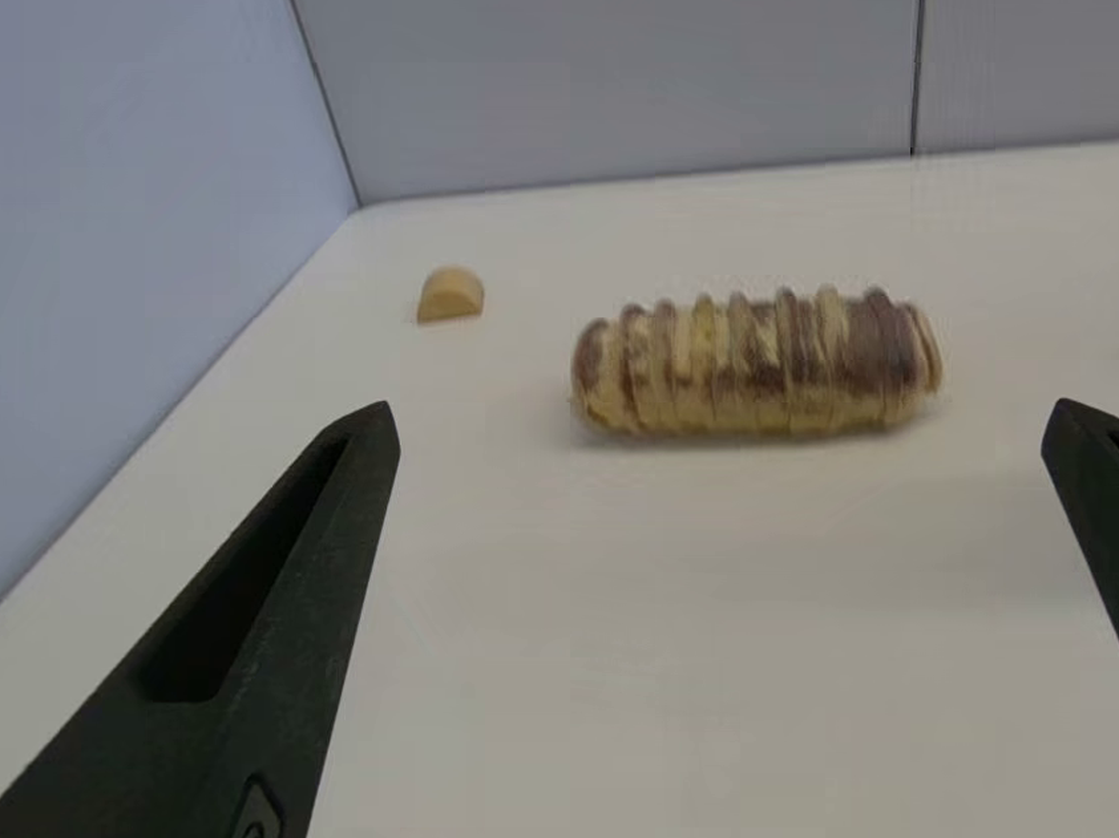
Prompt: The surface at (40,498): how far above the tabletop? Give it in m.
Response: approx. 0.016 meters

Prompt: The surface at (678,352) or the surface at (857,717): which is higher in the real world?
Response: the surface at (678,352)

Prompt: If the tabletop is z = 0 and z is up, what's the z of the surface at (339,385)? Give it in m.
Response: approx. 0.000 meters

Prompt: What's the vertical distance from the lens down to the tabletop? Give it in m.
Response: approx. 0.221 meters

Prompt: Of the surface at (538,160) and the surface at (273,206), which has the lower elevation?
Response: the surface at (538,160)

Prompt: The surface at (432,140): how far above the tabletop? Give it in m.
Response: approx. 0.041 meters

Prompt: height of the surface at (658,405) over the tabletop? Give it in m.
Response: approx. 0.021 meters

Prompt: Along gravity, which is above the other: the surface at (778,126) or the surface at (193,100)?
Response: the surface at (193,100)

